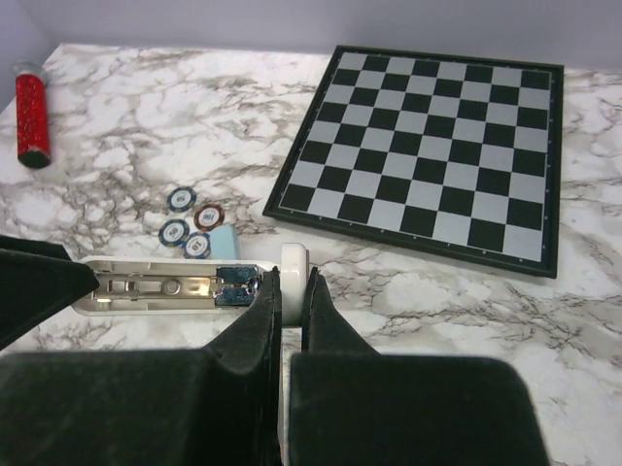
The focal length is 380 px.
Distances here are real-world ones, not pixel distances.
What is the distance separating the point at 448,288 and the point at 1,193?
630mm

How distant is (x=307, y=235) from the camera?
0.452 meters

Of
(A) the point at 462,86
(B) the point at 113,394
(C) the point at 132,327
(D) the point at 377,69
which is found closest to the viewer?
(B) the point at 113,394

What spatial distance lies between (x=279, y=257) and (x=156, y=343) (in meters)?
0.162

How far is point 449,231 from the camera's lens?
40.8 centimetres

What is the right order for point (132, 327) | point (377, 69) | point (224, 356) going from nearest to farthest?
point (224, 356)
point (132, 327)
point (377, 69)

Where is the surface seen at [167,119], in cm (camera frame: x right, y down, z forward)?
(-22.4, -17.7, 58.3)

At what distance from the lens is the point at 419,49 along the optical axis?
0.564m

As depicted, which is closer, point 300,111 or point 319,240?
point 319,240

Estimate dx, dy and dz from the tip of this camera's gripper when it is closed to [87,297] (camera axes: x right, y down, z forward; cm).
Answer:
(-10.3, 1.1, 3.3)

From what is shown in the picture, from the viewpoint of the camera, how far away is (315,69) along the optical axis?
1.951ft

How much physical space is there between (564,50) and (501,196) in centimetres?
26.6

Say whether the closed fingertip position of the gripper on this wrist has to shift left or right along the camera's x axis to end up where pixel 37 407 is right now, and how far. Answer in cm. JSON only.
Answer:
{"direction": "left", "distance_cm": 1.7}

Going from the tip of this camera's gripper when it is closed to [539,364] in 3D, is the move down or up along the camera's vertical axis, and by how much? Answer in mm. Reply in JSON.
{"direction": "down", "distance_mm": 101}

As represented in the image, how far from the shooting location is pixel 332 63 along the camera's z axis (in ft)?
1.854

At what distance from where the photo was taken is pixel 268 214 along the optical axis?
0.450 m

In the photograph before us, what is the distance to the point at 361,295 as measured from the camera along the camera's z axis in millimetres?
408

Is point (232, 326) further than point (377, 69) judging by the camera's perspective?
No

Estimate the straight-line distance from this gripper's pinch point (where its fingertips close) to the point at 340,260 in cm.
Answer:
28.4

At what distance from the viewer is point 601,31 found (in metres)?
0.483

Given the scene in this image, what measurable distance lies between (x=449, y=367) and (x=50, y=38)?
3.169 ft

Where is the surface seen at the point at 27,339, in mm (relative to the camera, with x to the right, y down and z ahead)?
(-329, 120, 434)

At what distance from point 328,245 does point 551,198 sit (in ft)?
0.813

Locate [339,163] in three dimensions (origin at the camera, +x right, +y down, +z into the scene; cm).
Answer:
(3.2, -8.8, 47.1)

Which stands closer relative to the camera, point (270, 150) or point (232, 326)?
point (232, 326)

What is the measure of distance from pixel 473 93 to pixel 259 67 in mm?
332

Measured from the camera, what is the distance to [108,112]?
0.611 m
